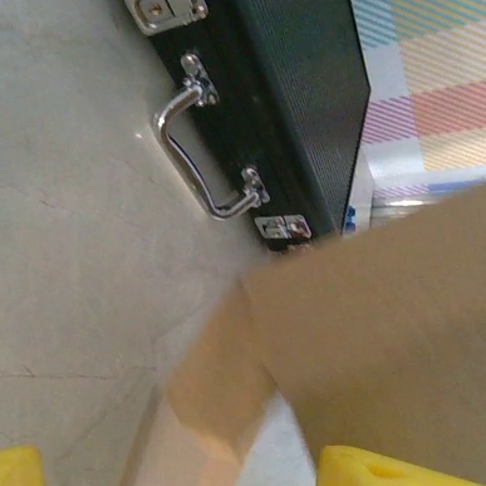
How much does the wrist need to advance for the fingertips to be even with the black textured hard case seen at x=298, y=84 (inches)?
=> Approximately 10.8 inches.
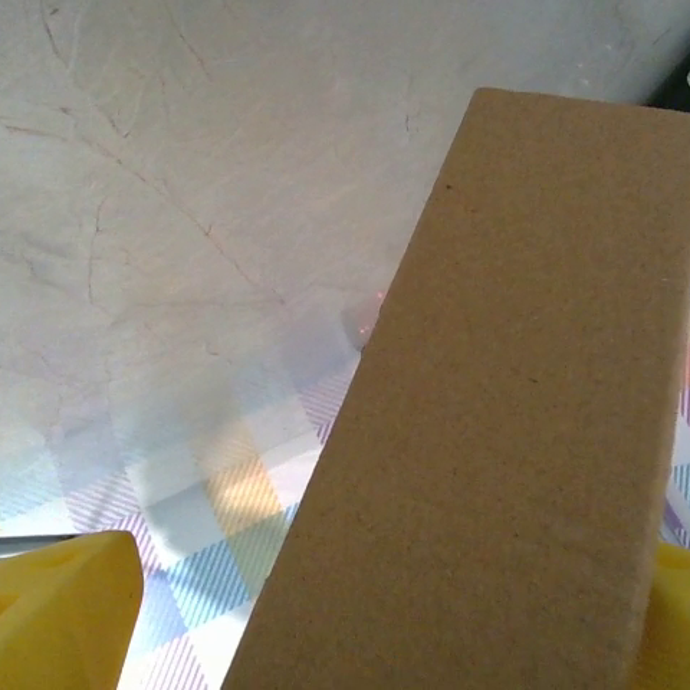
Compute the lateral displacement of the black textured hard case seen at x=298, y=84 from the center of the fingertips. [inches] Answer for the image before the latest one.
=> Roughly 3.1 inches to the right.
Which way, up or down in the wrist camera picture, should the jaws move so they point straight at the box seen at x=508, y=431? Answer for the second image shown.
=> Up, in its own frame.
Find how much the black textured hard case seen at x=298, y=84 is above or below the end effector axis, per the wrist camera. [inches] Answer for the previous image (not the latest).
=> Looks like 2.0 inches up.
